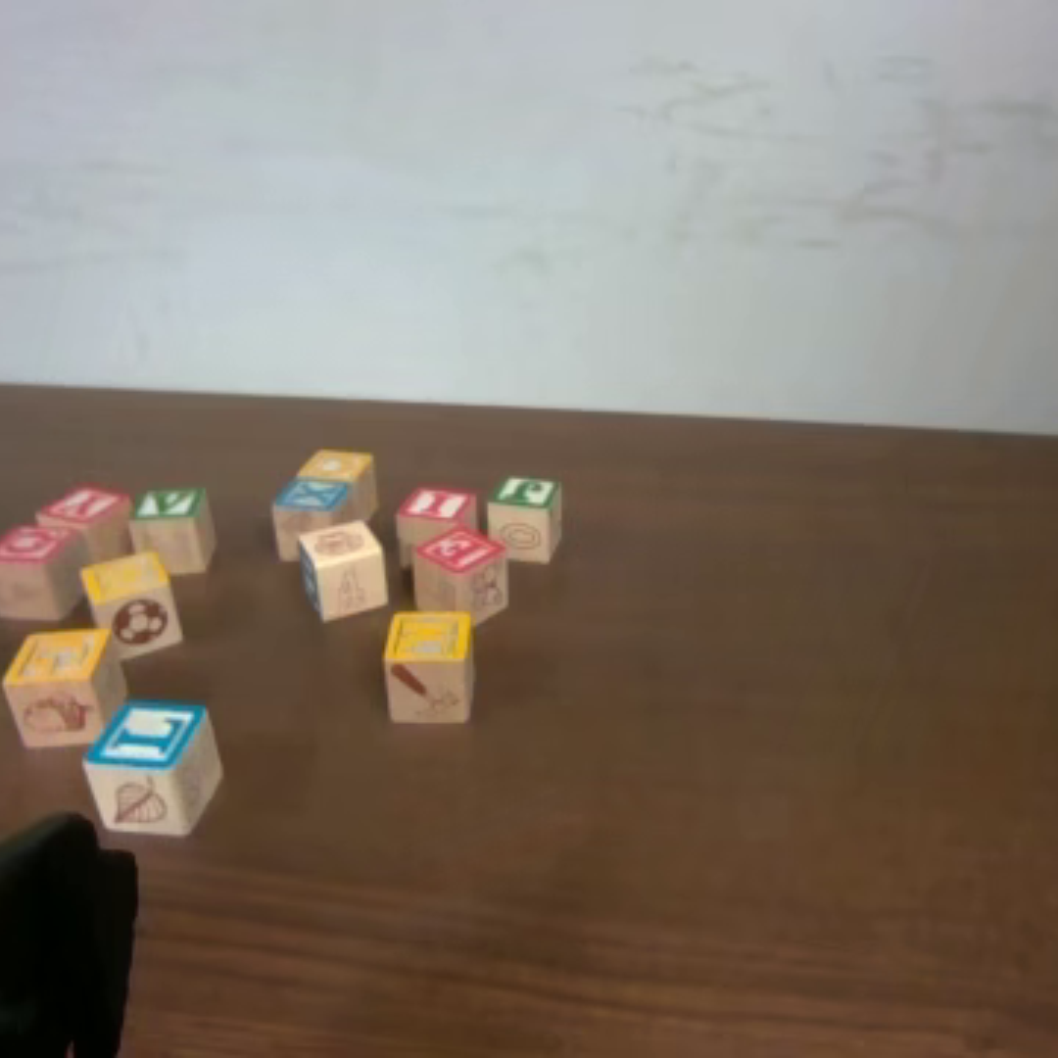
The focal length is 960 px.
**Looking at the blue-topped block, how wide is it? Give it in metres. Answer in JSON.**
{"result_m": 0.043}

